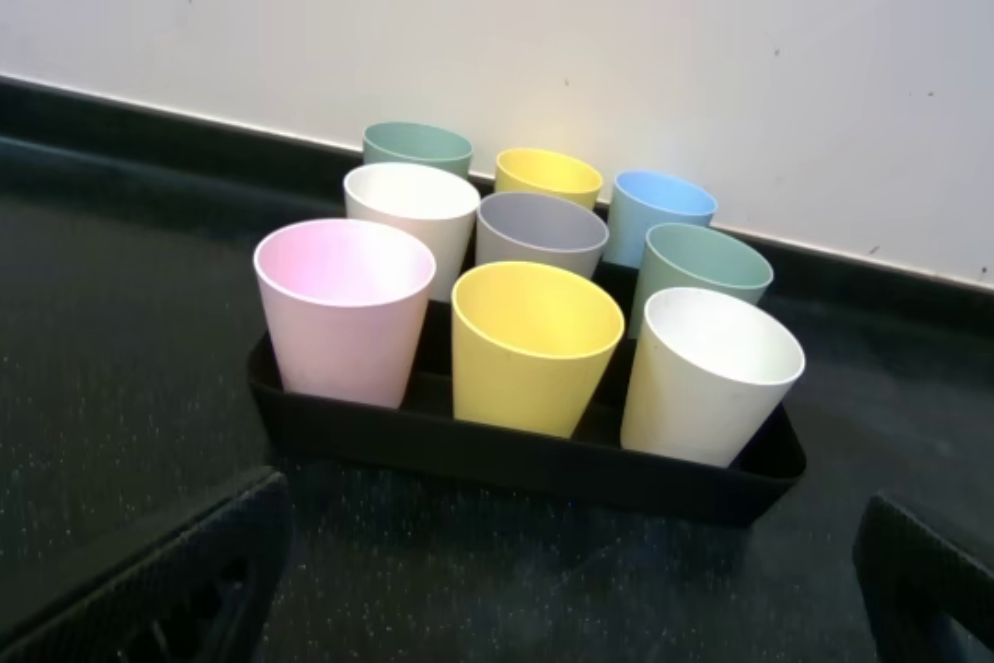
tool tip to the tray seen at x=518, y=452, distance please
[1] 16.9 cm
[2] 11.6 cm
[1] 16.9 cm
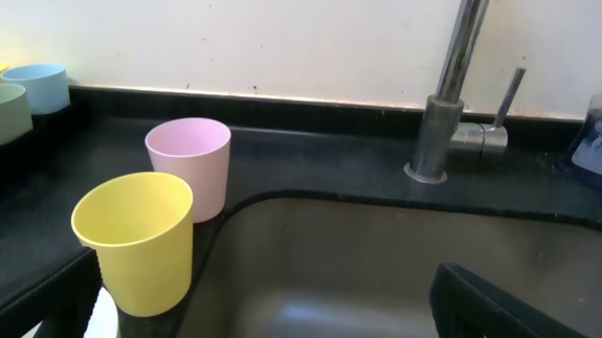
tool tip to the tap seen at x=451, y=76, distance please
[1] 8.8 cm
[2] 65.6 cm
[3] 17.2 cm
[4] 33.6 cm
[4] 33.6 cm
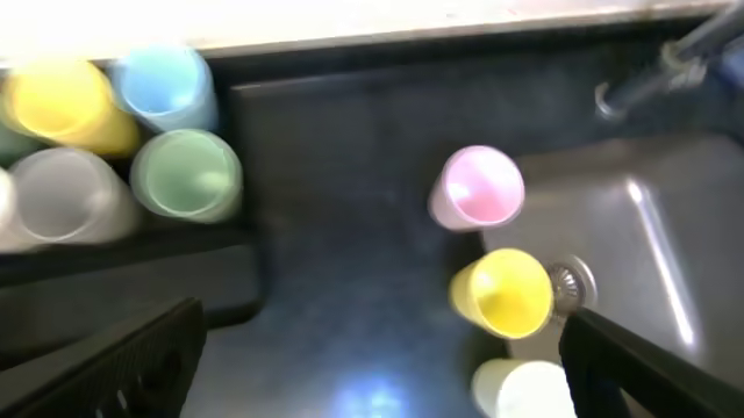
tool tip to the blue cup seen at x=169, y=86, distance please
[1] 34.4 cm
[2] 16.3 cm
[1] 34.4 cm
